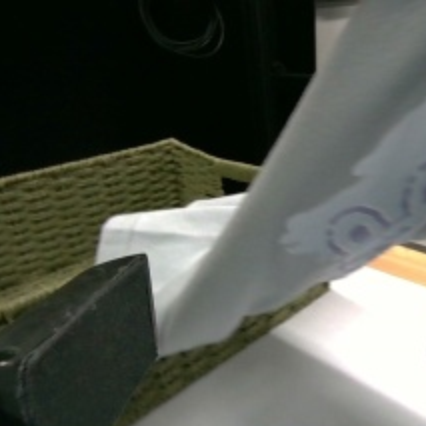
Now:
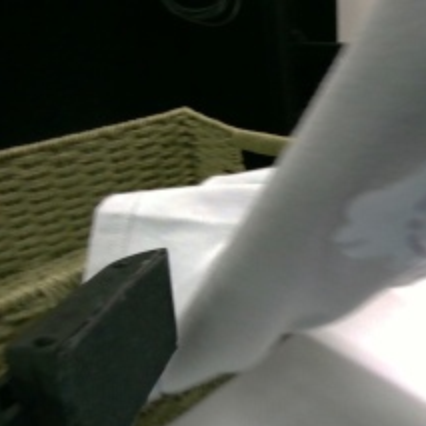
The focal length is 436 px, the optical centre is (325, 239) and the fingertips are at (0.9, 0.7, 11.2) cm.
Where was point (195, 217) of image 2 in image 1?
[181, 231]
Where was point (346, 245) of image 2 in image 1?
[287, 245]
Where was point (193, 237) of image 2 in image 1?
[179, 246]
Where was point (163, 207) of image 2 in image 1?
[156, 224]
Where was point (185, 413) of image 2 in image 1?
[171, 399]
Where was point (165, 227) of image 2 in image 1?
[157, 239]
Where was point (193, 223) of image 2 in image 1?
[179, 236]
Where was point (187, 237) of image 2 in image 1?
[174, 246]
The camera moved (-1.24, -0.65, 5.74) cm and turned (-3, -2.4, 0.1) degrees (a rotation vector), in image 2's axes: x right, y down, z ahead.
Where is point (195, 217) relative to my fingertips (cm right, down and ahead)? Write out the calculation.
In image 1: (181, 231)
Lens distortion: small
With the camera's turn undone = (181, 231) rotated by (3, 2.4, -0.1) degrees = (201, 209)
Shift in y = 209 - 217 = -8 px, too small to triangulate
Depth ~ 20.7 cm
Right of the camera = (x - centre x) * depth / focal length = (195 - 325) * 20.7 / 436 = -6.2 cm
Down from the camera = (y - centre y) * depth / focal length = (217 - 239) * 20.7 / 436 = -1.0 cm
From the fingertips = (right, down, depth) - fingertips = (-6.2, -1.0, 20.7) - (0.9, 0.7, 11.2) = (-7.1, -1.7, 9.5) cm
Is that point where the fingertips would close? no
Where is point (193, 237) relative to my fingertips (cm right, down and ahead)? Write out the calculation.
In image 1: (179, 246)
Lens distortion: small, but the point shifts too little to triangulate reliably
Depth ~ 20.2 cm
Right of the camera = (x - centre x) * depth / focal length = (193 - 325) * 20.2 / 436 = -6.1 cm
Down from the camera = (y - centre y) * depth / focal length = (237 - 239) * 20.2 / 436 = -0.1 cm
From the fingertips = (right, down, depth) - fingertips = (-6.1, -0.1, 20.2) - (0.9, 0.7, 11.2) = (-7.0, -0.8, 9.0) cm
Is that point where the fingertips would close? no
